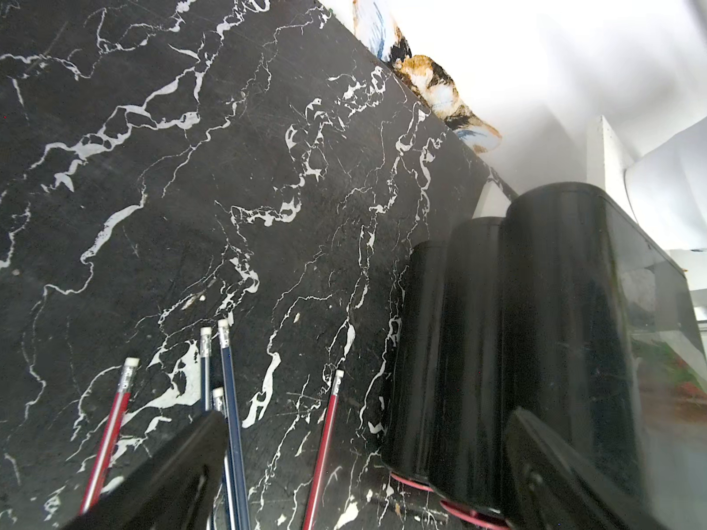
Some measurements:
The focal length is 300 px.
Could you estimate how far the surface at (197, 160) is from the camera? A rough figure will do. -> About 250 mm
How far does the surface at (277, 185) lie from the point of view of this shot? A rough figure will do. -> About 280 mm
Now determine: the surface at (212, 459) or the surface at (617, 444), which is farther from the camera? -> The surface at (617, 444)
i need the depth for the surface at (86, 163)
A rough figure will do. -> About 213 mm
Let me know whether the surface at (378, 19) is farther from the camera than 810 mm. -> No
Could you estimate how far the surface at (46, 266) is from the camera? A rough figure will do. -> About 191 mm
